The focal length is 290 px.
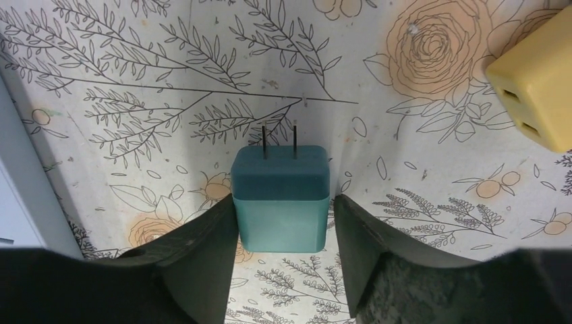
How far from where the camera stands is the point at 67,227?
6.43 inches

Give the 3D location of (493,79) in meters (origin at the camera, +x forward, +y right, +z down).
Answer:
(0.116, 0.082, -0.034)

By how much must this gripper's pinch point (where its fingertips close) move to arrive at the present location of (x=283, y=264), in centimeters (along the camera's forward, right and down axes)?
(2.5, -0.2, 4.1)

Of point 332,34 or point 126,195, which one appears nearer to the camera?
point 332,34

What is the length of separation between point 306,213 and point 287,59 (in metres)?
0.065

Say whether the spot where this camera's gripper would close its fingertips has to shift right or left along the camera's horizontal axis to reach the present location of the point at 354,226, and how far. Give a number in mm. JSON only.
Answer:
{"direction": "right", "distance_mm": 24}

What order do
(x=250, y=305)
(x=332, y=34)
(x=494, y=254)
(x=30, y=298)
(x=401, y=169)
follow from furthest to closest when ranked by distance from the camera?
(x=250, y=305), (x=494, y=254), (x=401, y=169), (x=332, y=34), (x=30, y=298)

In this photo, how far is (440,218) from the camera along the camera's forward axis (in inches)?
6.08

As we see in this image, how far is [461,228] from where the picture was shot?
157 millimetres

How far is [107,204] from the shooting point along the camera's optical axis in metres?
0.159

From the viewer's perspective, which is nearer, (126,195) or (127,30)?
(127,30)

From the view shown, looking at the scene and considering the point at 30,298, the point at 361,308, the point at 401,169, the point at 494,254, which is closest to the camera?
the point at 30,298

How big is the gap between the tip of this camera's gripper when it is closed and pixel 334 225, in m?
0.031

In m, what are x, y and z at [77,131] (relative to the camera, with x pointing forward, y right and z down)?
(0.140, -0.103, -0.017)

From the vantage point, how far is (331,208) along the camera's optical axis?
155 millimetres

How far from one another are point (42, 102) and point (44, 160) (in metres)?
0.032

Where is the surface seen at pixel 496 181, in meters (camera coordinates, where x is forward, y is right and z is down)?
(0.143, 0.103, 0.008)

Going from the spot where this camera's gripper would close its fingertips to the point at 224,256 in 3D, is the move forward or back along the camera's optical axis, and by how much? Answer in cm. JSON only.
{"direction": "back", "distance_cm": 3.6}

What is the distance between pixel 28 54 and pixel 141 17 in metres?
0.055

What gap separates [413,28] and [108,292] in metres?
0.127

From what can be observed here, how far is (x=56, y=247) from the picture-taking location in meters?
0.149

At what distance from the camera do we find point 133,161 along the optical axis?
0.481 feet

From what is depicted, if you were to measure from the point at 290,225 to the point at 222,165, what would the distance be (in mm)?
46

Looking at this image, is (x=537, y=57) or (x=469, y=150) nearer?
(x=537, y=57)

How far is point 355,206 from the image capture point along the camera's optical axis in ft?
0.403

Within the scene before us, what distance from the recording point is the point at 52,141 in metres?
0.143

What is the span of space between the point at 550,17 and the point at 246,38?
11.7 centimetres
